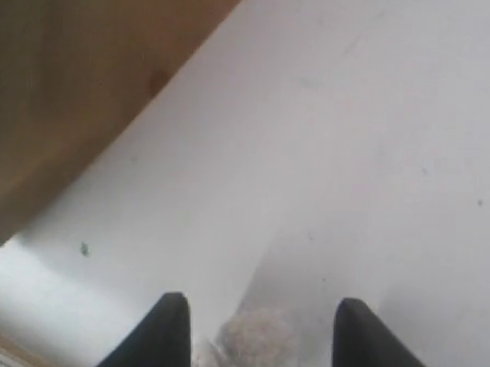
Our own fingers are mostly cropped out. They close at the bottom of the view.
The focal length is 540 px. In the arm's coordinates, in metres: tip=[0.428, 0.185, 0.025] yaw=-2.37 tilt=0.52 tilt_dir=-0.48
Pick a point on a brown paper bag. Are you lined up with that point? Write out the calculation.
Brown paper bag: at (39, 57)
Going straight down, the gripper lands at: (267, 339)
Error right in the image ≈ -0.041 m
Error up in the image ≈ 0.058 m
Image right, in the arm's axes = (cos(yaw), sin(yaw)) = (cos(-2.37), sin(-2.37)) = (-0.717, -0.697)
Image up, in the arm's axes = (-sin(yaw), cos(yaw)) = (0.697, -0.717)
Move = error right * image right + error up * image up = -0.041 * (-0.717, -0.697) + 0.058 * (0.697, -0.717) = (0.070, -0.013) m
New position = tip + move = (0.428, 0.185) + (0.070, -0.013) = (0.498, 0.172) m
Length of the move = sqrt(0.070^2 + (-0.013)^2) = 0.071 m
Lined up (within 0.02 m)? 0.071 >= 0.02, so no
